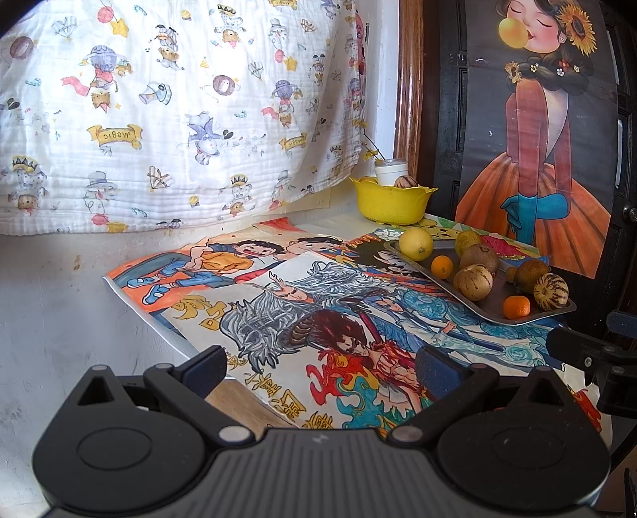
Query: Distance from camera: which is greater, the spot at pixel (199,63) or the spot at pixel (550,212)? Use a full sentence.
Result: For the spot at pixel (199,63) versus the spot at pixel (550,212), the deeper object is the spot at pixel (550,212).
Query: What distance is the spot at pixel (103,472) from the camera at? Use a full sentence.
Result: From the lens, the spot at pixel (103,472) is about 3.6 cm away.
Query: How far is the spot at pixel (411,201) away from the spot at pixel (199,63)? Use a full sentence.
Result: The estimated distance from the spot at pixel (199,63) to the spot at pixel (411,201) is 51.3 cm.
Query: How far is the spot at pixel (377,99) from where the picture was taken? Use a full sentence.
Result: From where the picture was taken, the spot at pixel (377,99) is about 76.2 cm away.
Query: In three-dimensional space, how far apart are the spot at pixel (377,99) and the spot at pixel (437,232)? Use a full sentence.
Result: The vector from the spot at pixel (377,99) to the spot at pixel (437,232) has a length of 44.5 cm.
